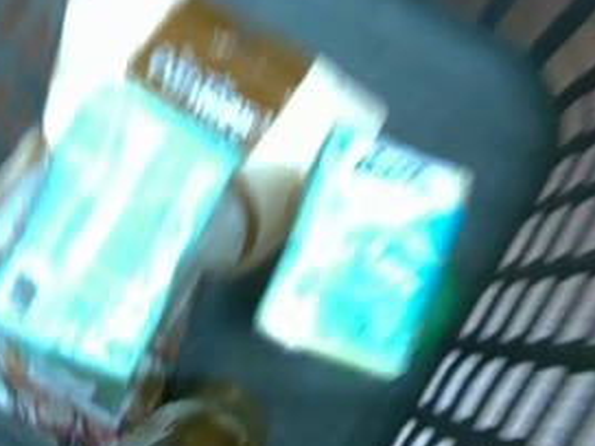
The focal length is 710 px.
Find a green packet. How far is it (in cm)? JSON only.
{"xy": [353, 307], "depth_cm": 23.8}
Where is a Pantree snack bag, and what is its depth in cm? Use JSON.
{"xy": [149, 36], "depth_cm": 32.3}
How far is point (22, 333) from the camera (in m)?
0.302
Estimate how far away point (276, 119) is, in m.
0.328
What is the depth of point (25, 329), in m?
0.301
